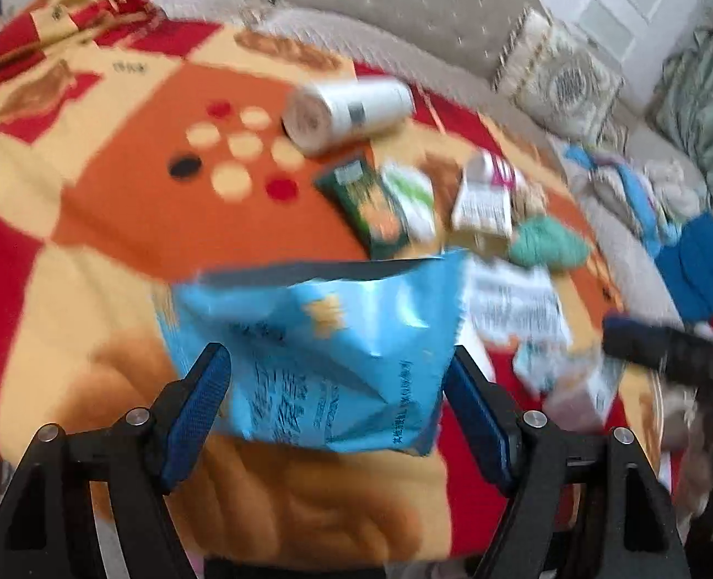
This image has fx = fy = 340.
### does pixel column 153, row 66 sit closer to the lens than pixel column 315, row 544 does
No.

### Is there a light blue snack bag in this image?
Yes.

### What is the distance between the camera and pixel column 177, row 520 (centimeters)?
11.6cm.

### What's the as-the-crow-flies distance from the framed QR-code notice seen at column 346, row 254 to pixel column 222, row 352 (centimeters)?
This image doesn't seem to have a framed QR-code notice in it.

